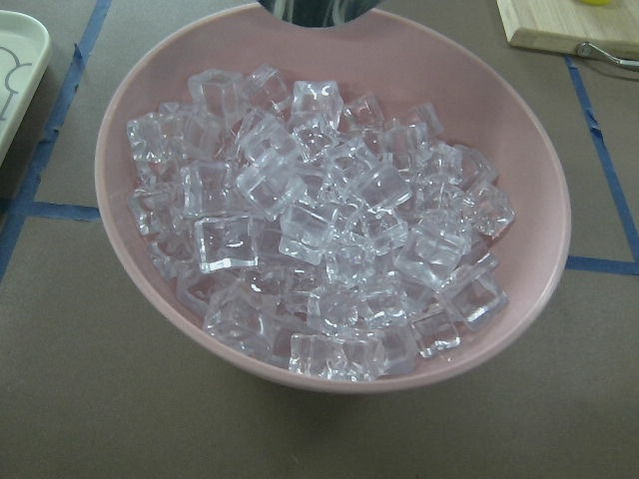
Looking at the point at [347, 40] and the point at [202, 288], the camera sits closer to the point at [202, 288].
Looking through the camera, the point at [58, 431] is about 22 cm away.
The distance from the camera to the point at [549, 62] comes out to 41 cm.
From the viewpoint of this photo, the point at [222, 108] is 24 cm away.
